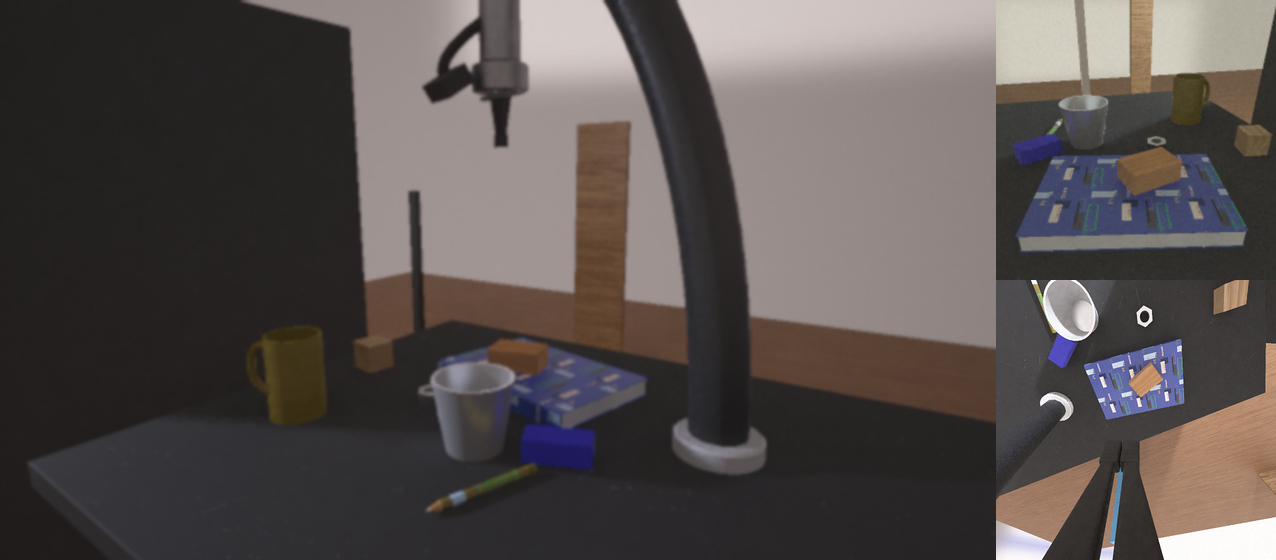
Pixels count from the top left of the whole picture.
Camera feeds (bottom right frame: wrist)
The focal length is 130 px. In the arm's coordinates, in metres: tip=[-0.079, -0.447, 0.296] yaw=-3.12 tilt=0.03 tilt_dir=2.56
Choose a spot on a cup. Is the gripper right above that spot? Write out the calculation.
Cup: pixel (1070, 309)
Spot straight below the gripper: (1132, 362)
Gap right in the picture ≈ -0.130 m
Gap up in the picture ≈ 0.105 m
Picture right, in the arm's axes = (cos(yaw), sin(yaw)) = (cos(-3.12), sin(-3.12)) = (-1.000, -0.022)
Picture up, in the arm's axes = (-sin(yaw), cos(yaw)) = (0.022, -1.000)
Move = gap right × picture right + gap up × picture up = -0.130 × (-1.000, -0.022) + 0.105 × (0.022, -1.000) = (0.132, -0.102) m
Goal = tip + move = (-0.079, -0.447) + (0.132, -0.102) = (0.053, -0.549) m
Length of the move = √(0.132² + (-0.102)²) = 0.167 m
Lined up (within 0.02 m)? 0.167 ≥ 0.02, so no
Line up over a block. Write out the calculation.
Block: pixel (1145, 380)
Spot straight below the gripper: (1132, 362)
Gap right in the picture ≈ 0.031 m
Gap up in the picture ≈ -0.038 m
Picture right, in the arm's axes = (cos(yaw), sin(yaw)) = (cos(-3.12), sin(-3.12)) = (-1.000, -0.022)
Picture up, in the arm's axes = (-sin(yaw), cos(yaw)) = (0.022, -1.000)
Move = gap right × picture right + gap up × picture up = 0.031 × (-1.000, -0.022) + (-0.038) × (0.022, -1.000) = (-0.032, 0.037) m
Goal = tip + move = (-0.079, -0.447) + (-0.032, 0.037) = (-0.111, -0.410) m
Length of the move = √((-0.032)² + 0.037²) = 0.049 m
Lined up before moving (within 0.02 m)? 0.049 ≥ 0.02, so no
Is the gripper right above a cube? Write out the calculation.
Cube: pixel (1230, 296)
Spot straight below the gripper: (1132, 362)
Gap right in the picture ≈ 0.188 m
Gap up in the picture ≈ 0.113 m
Picture right, in the arm's axes = (cos(yaw), sin(yaw)) = (cos(-3.12), sin(-3.12)) = (-1.000, -0.022)
Picture up, in the arm's axes = (-sin(yaw), cos(yaw)) = (0.022, -1.000)
Move = gap right × picture right + gap up × picture up = 0.188 × (-1.000, -0.022) + 0.113 × (0.022, -1.000) = (-0.186, -0.117) m
Goal = tip + move = (-0.079, -0.447) + (-0.186, -0.117) = (-0.265, -0.564) m
Length of the move = √((-0.186)² + (-0.117)²) = 0.220 m
Lined up (within 0.02 m)? 0.220 ≥ 0.02, so no
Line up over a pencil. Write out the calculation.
Pencil: pixel (1041, 301)
Spot straight below the gripper: (1132, 362)
Gap right in the picture ≈ -0.186 m
Gap up in the picture ≈ 0.118 m
Picture right, in the arm's axes = (cos(yaw), sin(yaw)) = (cos(-3.12), sin(-3.12)) = (-1.000, -0.022)
Picture up, in the arm's axes = (-sin(yaw), cos(yaw)) = (0.022, -1.000)
Move = gap right × picture right + gap up × picture up = -0.186 × (-1.000, -0.022) + 0.118 × (0.022, -1.000) = (0.189, -0.114) m
Goal = tip + move = (-0.079, -0.447) + (0.189, -0.114) = (0.110, -0.561) m
Length of the move = √(0.189² + (-0.114)²) = 0.221 m
Lined up before moving (within 0.02 m)? 0.221 ≥ 0.02, so no
